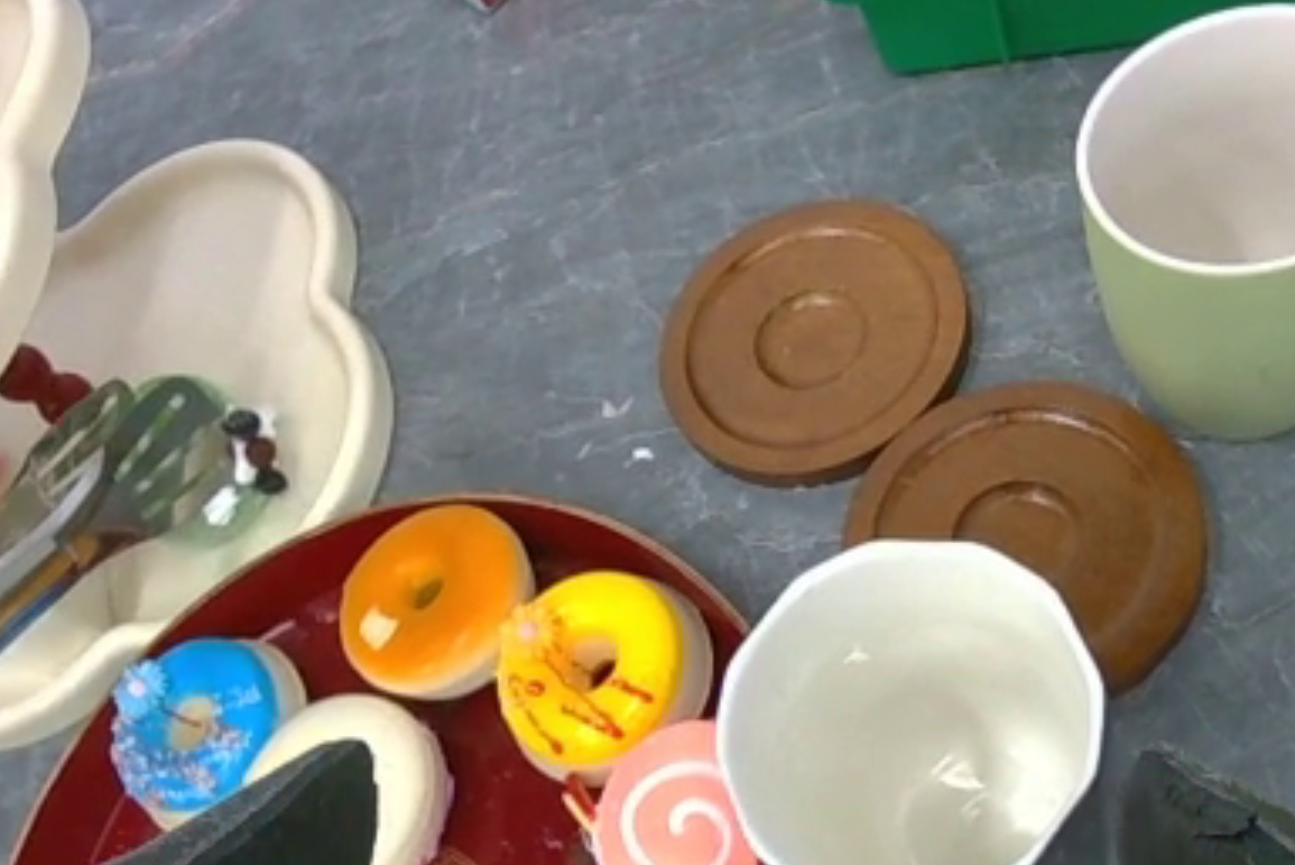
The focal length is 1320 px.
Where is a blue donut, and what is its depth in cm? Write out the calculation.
Pixel: (200, 708)
Opposite edges: (117, 763), (276, 683)
Size in the image = √((276 - 117)² + (763 - 683)²) = 178 px
Actual size ≈ 6.1 cm
Distance = focal length · actual size / size in the image = 1320 · 6.1 / 178 = 45.2 cm
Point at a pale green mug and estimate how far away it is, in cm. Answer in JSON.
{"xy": [1252, 146], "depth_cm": 36.4}
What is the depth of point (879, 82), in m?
0.499
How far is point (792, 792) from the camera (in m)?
0.305
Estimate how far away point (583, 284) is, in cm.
50.8
